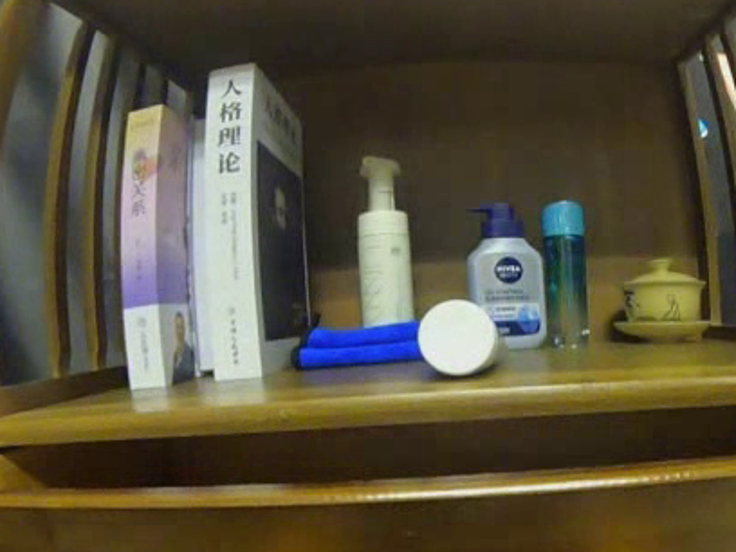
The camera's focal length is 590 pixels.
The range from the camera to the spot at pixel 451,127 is 616 millimetres.
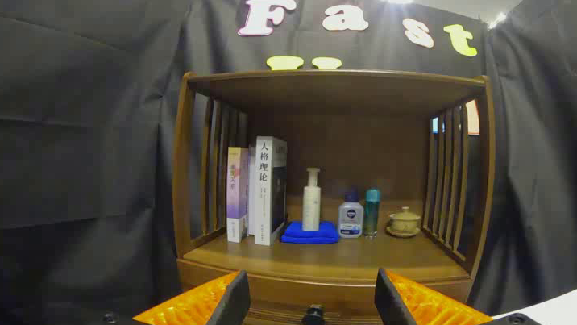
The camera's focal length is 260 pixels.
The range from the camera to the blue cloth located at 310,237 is 581 millimetres.
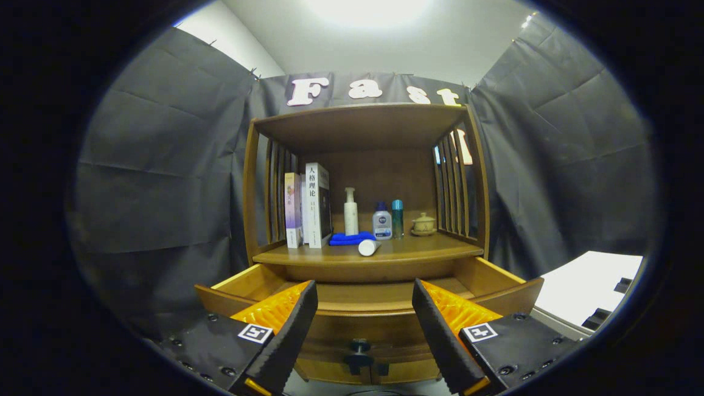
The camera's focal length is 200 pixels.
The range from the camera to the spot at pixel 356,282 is 482 millimetres.
